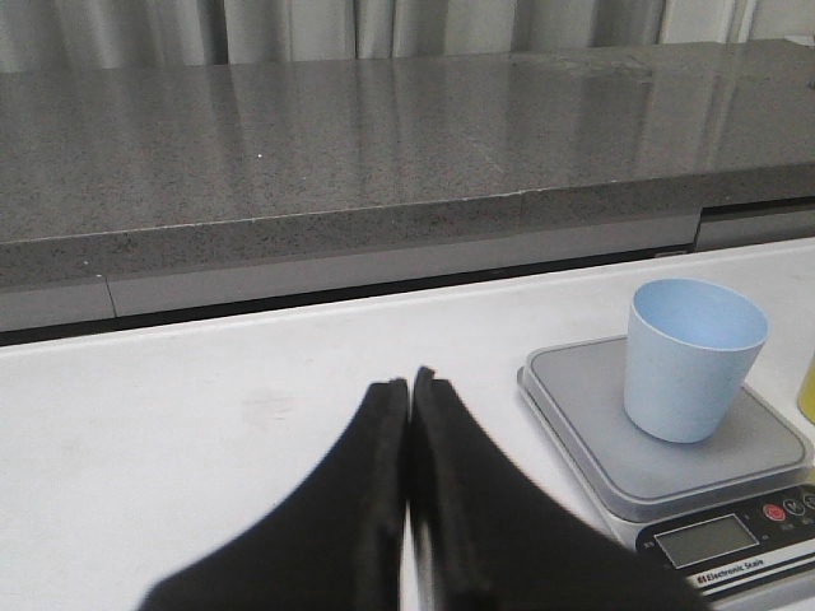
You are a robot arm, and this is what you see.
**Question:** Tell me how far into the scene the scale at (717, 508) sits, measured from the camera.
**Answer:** The scale at (717, 508) sits about 36.8 centimeters away.

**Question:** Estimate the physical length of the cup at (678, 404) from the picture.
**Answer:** It's about 10.1 centimeters long.

